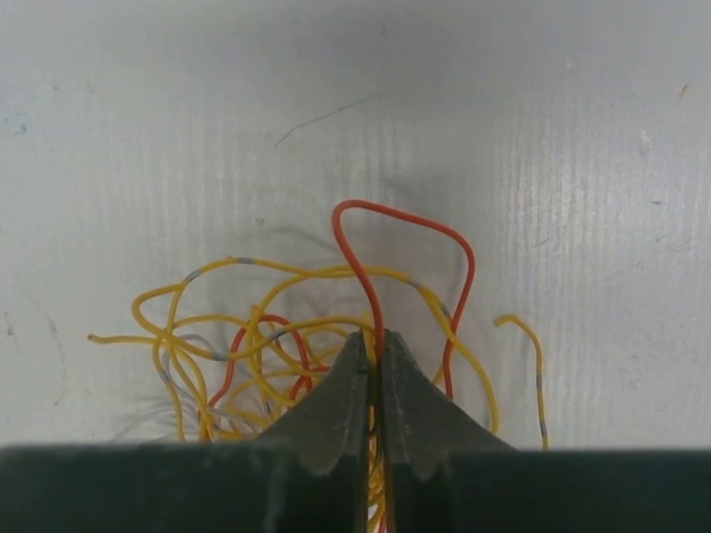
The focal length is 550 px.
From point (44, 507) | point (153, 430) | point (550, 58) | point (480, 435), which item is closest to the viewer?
point (44, 507)

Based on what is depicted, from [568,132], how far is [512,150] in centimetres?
1.6

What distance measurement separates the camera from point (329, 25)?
156 mm

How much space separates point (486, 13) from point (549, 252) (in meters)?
0.07

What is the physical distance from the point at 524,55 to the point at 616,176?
0.140 ft

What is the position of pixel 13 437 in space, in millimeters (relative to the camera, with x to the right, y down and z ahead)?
(-125, 62, 202)

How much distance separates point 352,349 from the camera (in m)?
0.13

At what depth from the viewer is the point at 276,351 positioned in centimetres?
17.3

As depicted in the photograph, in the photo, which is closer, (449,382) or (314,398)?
(314,398)

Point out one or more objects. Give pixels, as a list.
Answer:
- cables (296, 342)

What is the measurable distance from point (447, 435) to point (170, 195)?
127 millimetres

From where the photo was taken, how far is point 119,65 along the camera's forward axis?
0.552ft

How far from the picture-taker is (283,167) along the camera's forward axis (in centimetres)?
16.6

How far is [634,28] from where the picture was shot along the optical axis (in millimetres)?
143

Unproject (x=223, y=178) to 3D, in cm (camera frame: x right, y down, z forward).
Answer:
(-4.0, -2.7, 17.0)

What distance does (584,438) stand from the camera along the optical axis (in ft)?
0.55

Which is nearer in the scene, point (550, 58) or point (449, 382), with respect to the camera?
point (550, 58)

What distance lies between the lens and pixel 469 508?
0.03 metres
